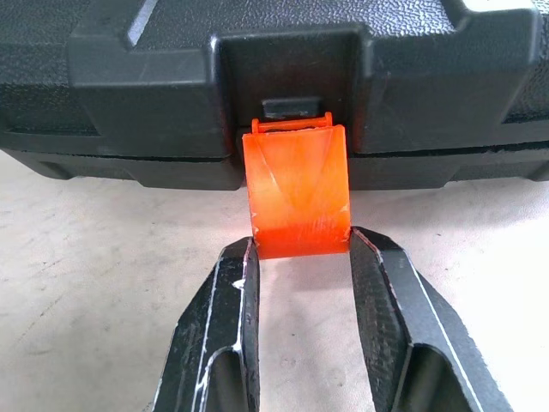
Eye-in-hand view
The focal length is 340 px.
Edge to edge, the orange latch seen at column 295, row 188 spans 1.0 inches.
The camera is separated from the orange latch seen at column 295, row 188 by 3.4 inches.
